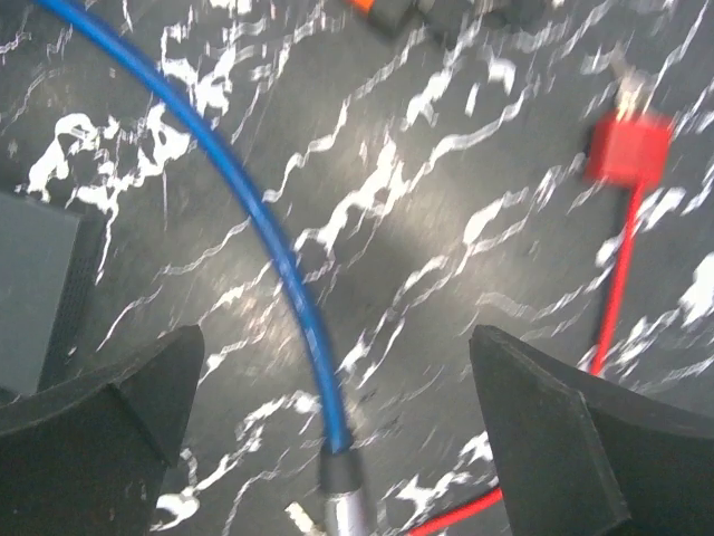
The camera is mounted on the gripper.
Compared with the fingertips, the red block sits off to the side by 5.9 inches to the right.
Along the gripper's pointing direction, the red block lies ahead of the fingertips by 4.6 inches.
